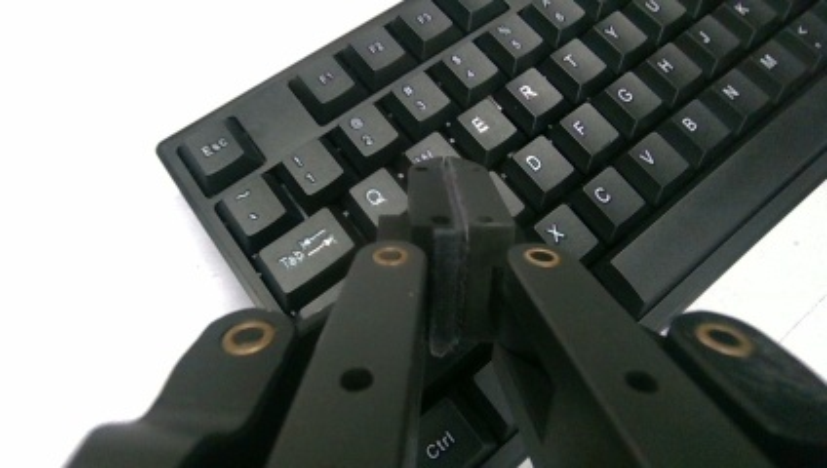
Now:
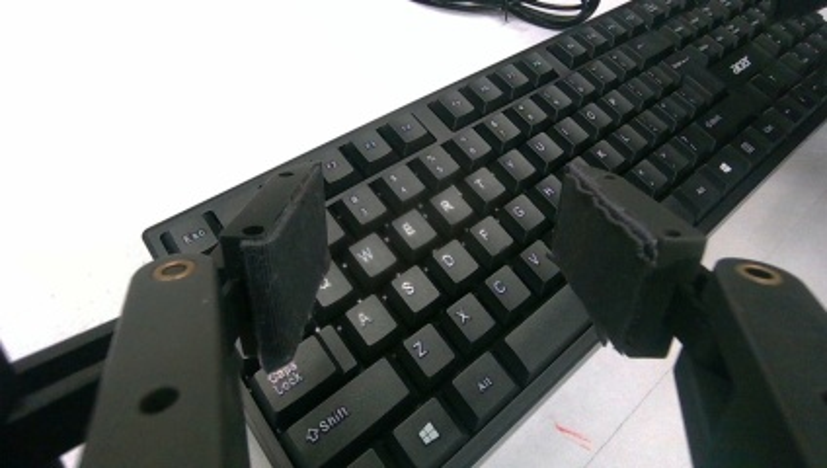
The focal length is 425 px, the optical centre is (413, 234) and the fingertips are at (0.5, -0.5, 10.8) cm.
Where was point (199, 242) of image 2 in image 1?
[222, 155]
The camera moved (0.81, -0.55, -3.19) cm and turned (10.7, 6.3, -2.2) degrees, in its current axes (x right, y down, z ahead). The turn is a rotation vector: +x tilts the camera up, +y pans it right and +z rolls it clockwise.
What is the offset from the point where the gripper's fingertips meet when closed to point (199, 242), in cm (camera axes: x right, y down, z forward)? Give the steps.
Same point in image 1: (222, 155)
Lens distortion: small
Corrected for the turn = (222, 155) rotated by (-10.7, -6.3, 2.2) degrees = (169, 225)
Parallax in x = 169 - 199 = -30 px
Pixels from centre = 169 - 413 = -244 px
Depth = (focal length × move right - pixels from centre × move ahead) / parallax = (425 × 0.81 - (-244) × (-3.19)) / (-30) = (344.25 - 778.36) / (-30) = -434.11 / (-30) = 14.5 cm
Right of the camera = (x - centre x) × depth / focal length = (199 - 413) × 14.5 / 425 = -7.3 cm
Down from the camera = (y - centre y) × depth / focal length = (242 - 234) × 14.5 / 425 = 0.3 cm
From the fingertips = (right, down, depth) - fingertips = (-7.3, 0.3, 14.5) - (0.5, -0.5, 10.8) = (-7.8, 0.8, 3.7) cm
Between the fingers? no
